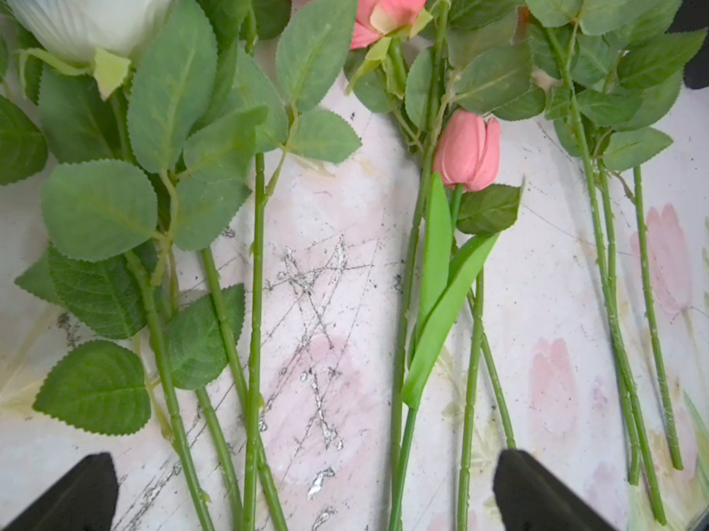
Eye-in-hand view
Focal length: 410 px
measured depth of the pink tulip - 22.7 cm
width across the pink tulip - 3.6 cm
